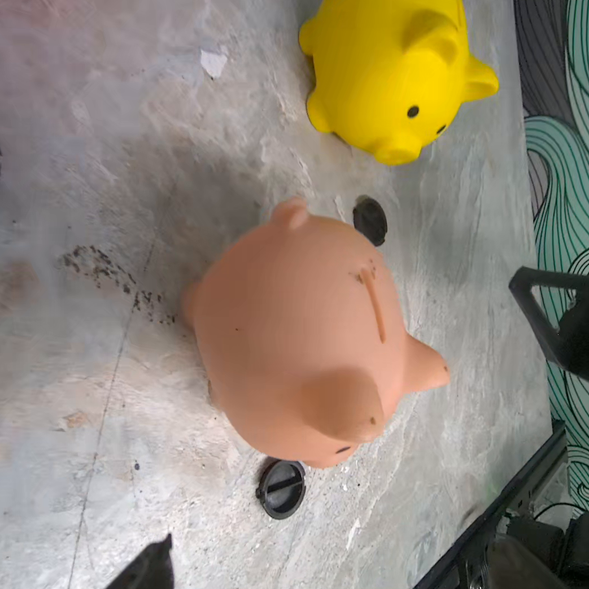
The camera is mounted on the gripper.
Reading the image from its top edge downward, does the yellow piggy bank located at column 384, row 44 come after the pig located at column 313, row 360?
No.
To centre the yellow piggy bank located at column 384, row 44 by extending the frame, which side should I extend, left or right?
Right.
